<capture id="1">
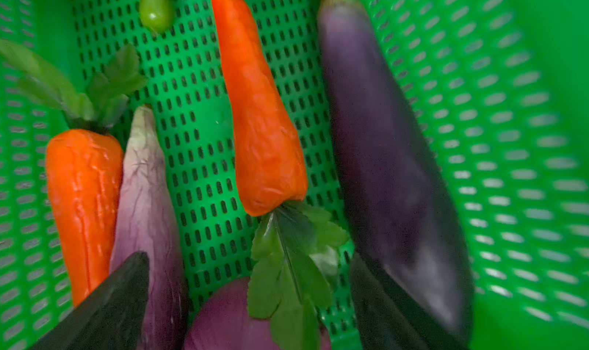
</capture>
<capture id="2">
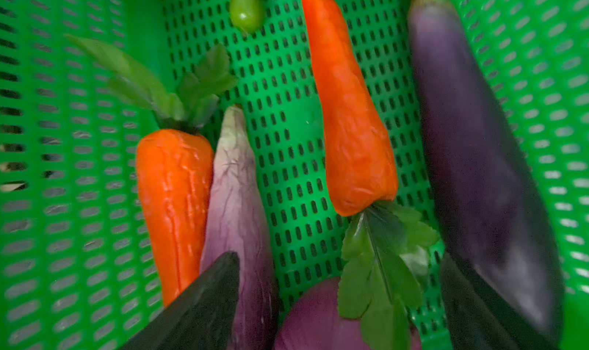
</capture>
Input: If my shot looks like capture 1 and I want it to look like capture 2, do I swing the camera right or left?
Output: left
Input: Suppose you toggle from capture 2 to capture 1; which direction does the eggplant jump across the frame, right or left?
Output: left
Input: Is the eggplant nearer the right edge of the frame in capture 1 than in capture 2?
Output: no
